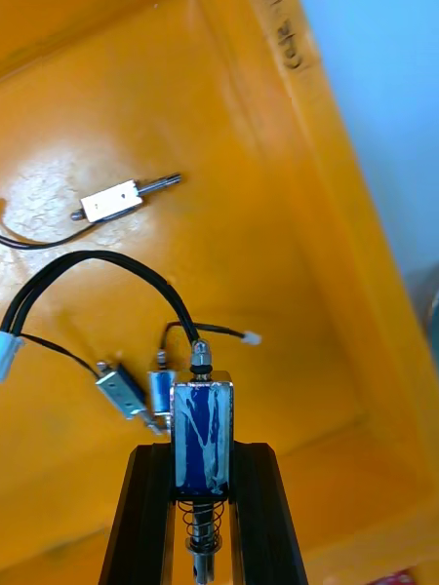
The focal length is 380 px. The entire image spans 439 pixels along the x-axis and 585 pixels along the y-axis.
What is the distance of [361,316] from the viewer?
180 mm

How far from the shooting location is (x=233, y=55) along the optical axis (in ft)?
0.61

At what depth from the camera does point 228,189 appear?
212mm

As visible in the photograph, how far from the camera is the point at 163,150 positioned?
0.20 m

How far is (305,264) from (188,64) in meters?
0.13

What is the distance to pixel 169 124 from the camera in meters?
0.20

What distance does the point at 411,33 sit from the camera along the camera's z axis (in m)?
0.20

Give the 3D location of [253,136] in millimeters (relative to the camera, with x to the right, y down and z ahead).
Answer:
(18, -85, 205)

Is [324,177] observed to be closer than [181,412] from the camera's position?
No

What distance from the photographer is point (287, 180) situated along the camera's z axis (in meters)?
0.20

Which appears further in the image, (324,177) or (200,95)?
(200,95)

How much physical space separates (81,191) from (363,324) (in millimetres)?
162

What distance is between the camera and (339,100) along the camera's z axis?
20.6cm

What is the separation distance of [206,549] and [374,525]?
0.13 m

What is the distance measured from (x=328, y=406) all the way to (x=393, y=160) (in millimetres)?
151

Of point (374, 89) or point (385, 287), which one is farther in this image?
point (374, 89)

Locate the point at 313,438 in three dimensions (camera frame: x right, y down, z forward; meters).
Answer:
(0.060, 0.092, 0.249)

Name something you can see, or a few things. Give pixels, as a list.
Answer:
- looped black cable (88, 255)
